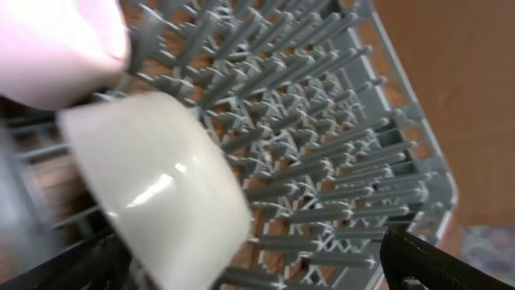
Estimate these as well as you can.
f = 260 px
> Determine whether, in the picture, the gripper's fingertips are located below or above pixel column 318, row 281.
above
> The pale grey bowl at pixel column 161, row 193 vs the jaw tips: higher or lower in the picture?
higher
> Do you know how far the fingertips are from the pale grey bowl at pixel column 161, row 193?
38 mm
